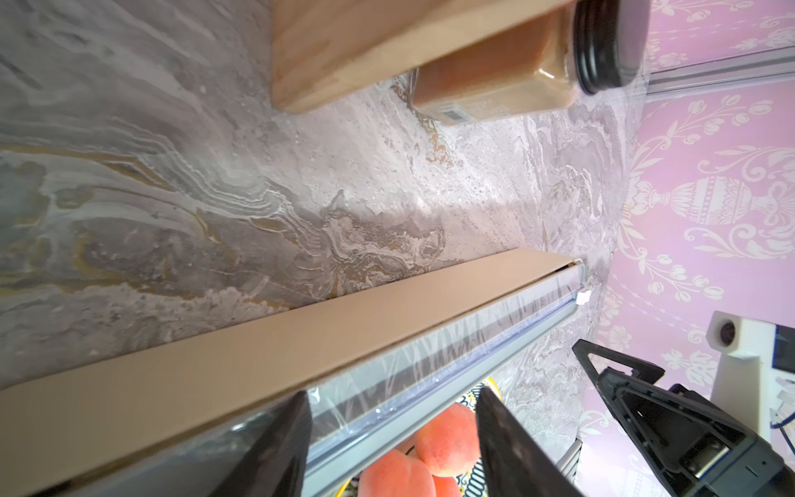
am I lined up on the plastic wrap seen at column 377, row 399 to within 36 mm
Yep
